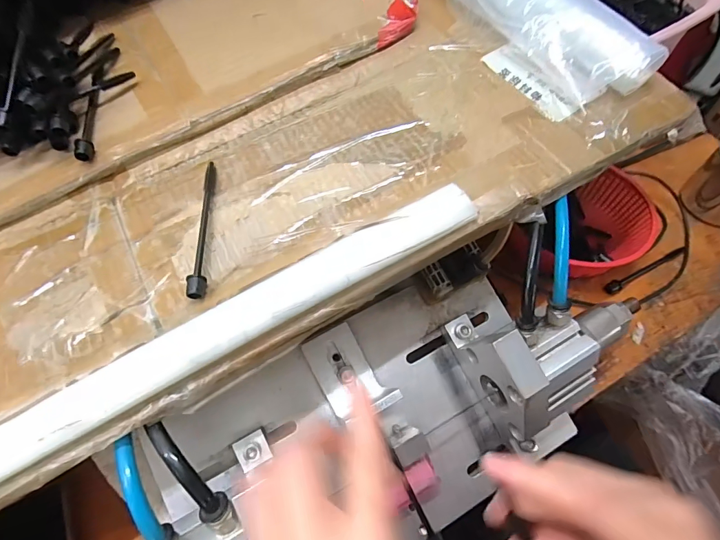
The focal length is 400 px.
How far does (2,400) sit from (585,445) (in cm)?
60.1

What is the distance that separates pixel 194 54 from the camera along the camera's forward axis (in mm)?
311

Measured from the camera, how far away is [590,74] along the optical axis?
0.281m

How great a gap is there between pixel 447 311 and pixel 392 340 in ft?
0.162

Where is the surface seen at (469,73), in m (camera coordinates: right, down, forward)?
(0.084, -0.152, 0.306)

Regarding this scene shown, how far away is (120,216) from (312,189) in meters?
0.126

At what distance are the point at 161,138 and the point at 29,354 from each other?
0.157 metres

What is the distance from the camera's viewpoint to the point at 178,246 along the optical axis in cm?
24.5

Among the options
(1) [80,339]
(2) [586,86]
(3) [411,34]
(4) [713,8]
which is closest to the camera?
(1) [80,339]

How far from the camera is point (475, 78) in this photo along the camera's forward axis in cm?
30.2

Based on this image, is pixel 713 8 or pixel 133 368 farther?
pixel 713 8

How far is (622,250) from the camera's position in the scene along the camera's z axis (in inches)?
15.16

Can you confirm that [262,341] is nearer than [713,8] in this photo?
Yes

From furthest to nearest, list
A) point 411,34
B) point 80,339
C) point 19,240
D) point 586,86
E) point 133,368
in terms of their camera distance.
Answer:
point 411,34 > point 586,86 > point 19,240 > point 80,339 > point 133,368

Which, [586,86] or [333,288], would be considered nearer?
[333,288]

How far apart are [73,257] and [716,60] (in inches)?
77.14

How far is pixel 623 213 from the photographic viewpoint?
1.303 feet

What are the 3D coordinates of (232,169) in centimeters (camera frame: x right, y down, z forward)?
(-8.8, -6.9, 27.1)

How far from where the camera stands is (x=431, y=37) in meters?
0.331

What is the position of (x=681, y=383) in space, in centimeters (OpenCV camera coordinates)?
(48.6, 17.2, 59.8)

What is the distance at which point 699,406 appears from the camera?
558 mm

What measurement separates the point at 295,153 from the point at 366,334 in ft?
0.462

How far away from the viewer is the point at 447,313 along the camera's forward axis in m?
0.311
